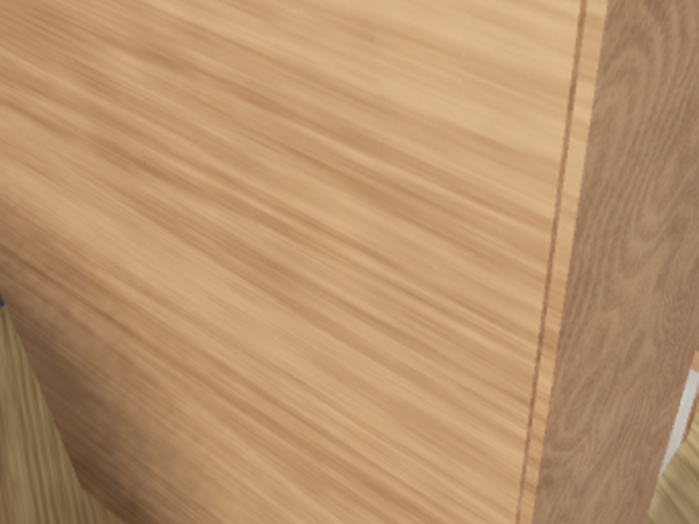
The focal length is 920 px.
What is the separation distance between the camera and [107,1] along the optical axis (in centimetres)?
34.0

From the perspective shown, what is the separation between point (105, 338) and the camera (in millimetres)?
539

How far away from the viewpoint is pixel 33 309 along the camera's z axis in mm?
593

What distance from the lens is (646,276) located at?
345 mm

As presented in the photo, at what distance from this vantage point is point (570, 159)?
0.241 meters

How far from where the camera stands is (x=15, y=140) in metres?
0.465

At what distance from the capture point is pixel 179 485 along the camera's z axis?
603 mm

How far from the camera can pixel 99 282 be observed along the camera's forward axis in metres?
0.498

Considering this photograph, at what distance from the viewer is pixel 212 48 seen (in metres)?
0.314
